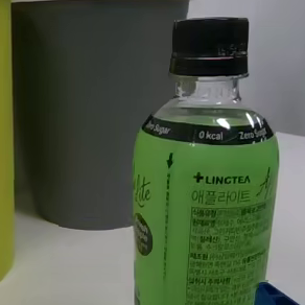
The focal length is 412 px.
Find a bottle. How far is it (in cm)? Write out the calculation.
Pixel: (207, 248)
Edge pixels: (134, 231), (271, 231)
Size in the image = 271 - 134 = 137 px
Physical size: about 6.0 cm
Depth = focal length * physical size / size in the image = 412 * 6.0 / 137 = 18.0 cm
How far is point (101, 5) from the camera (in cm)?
33.7
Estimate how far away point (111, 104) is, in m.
0.380
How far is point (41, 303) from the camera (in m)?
0.325
